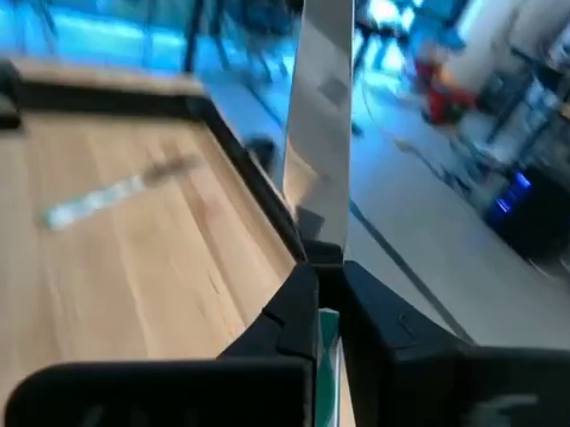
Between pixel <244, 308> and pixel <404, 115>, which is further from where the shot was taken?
Pixel <404, 115> sits farther back.
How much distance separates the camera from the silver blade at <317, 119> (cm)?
The camera is 11 cm from the silver blade at <317, 119>.
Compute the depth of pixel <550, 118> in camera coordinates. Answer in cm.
Looks like 288 cm.
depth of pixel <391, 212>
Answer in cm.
It's 245 cm away.
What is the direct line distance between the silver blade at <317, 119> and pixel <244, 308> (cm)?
Approximately 30 cm.
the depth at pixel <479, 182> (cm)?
326 cm from the camera.
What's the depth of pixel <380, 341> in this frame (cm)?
Roughly 6 cm from the viewpoint.
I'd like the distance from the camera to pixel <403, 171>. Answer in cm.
Roughly 300 cm.
